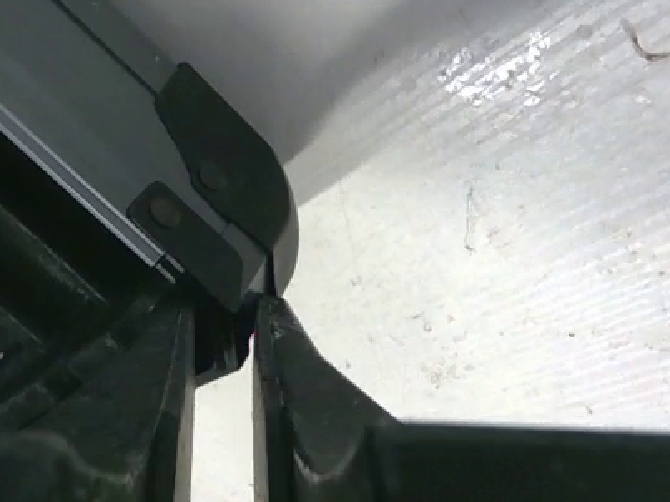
Give me the depth of the point at 619,125. Report lengths in inches.
=> Somewhere near 6.0 in.
Does the point at 273,223 lie farther from the camera than the point at 454,326?
=> no
How far is the point at 459,142 away from the point at 454,326? Report lengths in inches.
=> ~2.5 in
From the camera, how far is the point at 459,142? Report lengths in inches.
=> About 6.6 in from the camera.
From the camera, how far is the point at 662,393? Report lengths in inches.
=> Estimated at 8.2 in.
Find the distance between the point at 406,329 and the camera. Report lengths in inches.
=> Somewhere near 8.7 in.
Tell me the distance from the viewpoint to the point at 582,343. Report lengths in inches.
=> Close to 8.0 in.
In the actual world, the point at 619,125 is how far from the point at 662,393? Report lengths in inches.
=> Best guess: 3.5 in.
